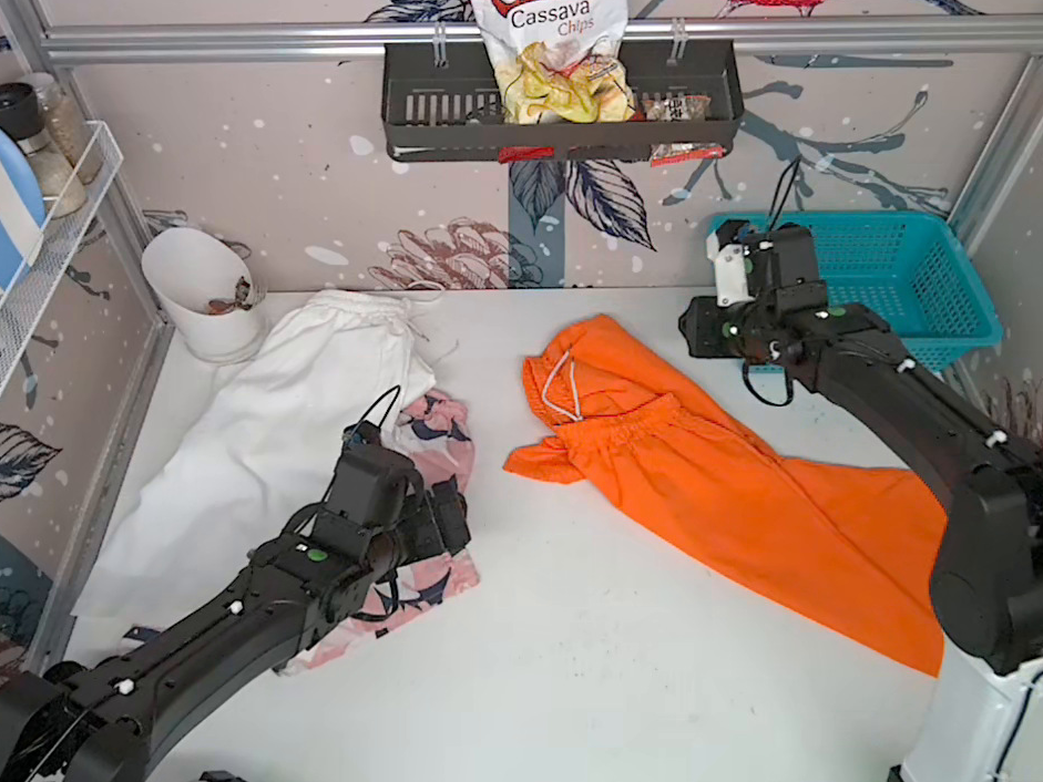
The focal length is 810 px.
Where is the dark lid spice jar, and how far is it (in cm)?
(20, 107), 80.4 cm
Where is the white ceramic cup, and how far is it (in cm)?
(207, 290), 113.2 cm
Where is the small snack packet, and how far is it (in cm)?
(661, 106), 92.4 cm
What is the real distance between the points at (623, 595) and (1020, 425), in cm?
60.0
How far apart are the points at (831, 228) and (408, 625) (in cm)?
83.4
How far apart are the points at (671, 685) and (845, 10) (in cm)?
80.6
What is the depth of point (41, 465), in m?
0.984
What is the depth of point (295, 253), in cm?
123.4
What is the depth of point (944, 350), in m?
1.171
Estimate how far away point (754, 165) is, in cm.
114.4
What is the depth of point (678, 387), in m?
1.080
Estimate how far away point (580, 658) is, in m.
0.886
